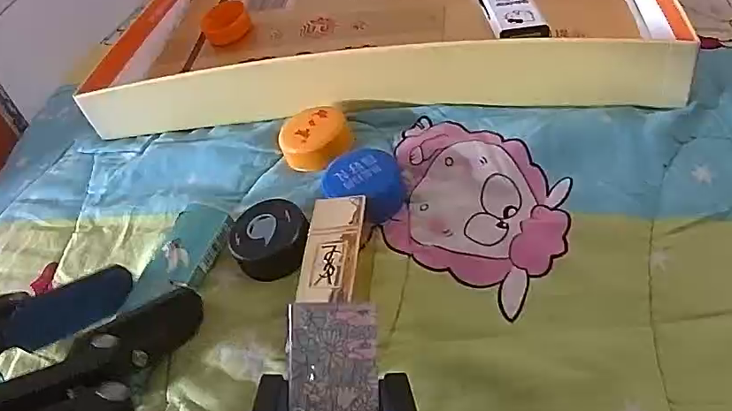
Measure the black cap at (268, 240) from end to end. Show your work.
Physical size ≈ 2.9 cm
Edges: (234, 258), (307, 222)
Apparent size = √((307 - 234)² + (258 - 222)²) = 81 px
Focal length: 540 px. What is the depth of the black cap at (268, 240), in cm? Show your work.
Distance = focal length · physical size / apparent size = 540 · 2.9 / 81 = 19.3 cm
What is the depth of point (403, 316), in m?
0.169
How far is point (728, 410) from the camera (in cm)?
12.0
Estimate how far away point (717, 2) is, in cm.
23.4
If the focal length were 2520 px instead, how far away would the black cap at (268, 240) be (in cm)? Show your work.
Distance = focal length · physical size / apparent size = 2520 · 2.9 / 81 = 90.2 cm
